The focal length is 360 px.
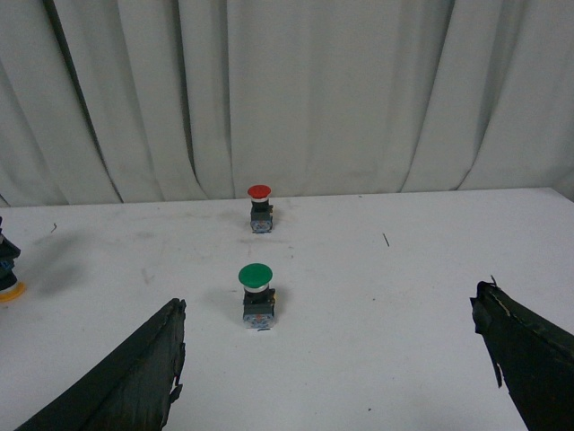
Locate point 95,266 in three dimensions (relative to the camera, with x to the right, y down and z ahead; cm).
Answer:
(-29.5, 7.1, 54.4)

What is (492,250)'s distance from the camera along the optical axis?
0.55 m

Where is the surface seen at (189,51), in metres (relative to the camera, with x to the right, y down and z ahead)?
(-0.149, -0.256, 0.540)

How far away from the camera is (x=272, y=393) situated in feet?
1.18

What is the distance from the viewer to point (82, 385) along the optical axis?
72 mm

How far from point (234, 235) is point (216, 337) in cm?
21.4

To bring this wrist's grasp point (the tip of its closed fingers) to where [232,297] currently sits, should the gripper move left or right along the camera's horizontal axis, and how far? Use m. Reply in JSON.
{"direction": "left", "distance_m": 0.081}

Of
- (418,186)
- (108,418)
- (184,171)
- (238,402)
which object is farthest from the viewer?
(418,186)

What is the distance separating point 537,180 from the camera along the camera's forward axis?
0.72m

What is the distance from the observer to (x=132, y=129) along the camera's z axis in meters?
0.62

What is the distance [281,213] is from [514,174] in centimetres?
46.9

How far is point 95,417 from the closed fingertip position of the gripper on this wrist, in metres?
0.06

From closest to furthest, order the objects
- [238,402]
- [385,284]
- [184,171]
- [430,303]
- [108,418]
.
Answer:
[108,418], [238,402], [430,303], [385,284], [184,171]

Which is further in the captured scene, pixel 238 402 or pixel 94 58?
pixel 94 58

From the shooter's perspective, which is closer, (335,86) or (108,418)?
(108,418)

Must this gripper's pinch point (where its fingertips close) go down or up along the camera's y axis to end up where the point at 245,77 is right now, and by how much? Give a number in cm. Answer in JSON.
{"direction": "up", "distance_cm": 24.7}

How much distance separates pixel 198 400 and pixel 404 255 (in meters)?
0.35

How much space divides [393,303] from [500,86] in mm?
419

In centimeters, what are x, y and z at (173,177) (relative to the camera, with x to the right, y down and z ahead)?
(-21.5, -8.0, 67.3)

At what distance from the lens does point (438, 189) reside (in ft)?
2.35

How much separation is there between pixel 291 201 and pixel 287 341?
0.34 m

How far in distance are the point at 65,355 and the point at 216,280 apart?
197 mm

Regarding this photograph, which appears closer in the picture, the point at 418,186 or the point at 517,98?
the point at 517,98

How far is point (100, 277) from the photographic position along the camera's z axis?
1.710 ft

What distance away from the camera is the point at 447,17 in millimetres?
535

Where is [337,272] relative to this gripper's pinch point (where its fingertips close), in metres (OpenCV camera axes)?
(0.064, 0.054, 0.417)

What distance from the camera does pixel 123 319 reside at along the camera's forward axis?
451mm
